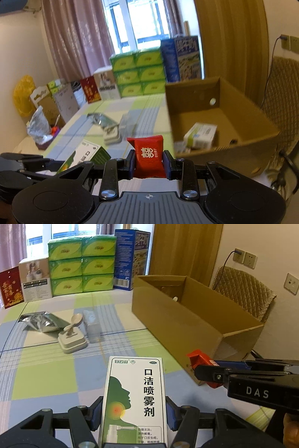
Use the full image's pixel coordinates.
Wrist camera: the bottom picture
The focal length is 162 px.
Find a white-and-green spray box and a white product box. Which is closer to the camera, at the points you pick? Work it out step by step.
White-and-green spray box: at (134, 399), depth ≈ 13.5 cm
White product box: at (36, 279), depth ≈ 50.2 cm
Comparison: 13.5 < 50.2
Closer: white-and-green spray box
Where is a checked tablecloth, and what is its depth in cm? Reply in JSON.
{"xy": [40, 378], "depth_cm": 30.2}
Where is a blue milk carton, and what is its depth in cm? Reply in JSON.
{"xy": [130, 257], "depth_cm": 56.7}
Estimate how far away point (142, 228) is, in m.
0.709
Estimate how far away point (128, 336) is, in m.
0.436
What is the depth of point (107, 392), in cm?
13.9
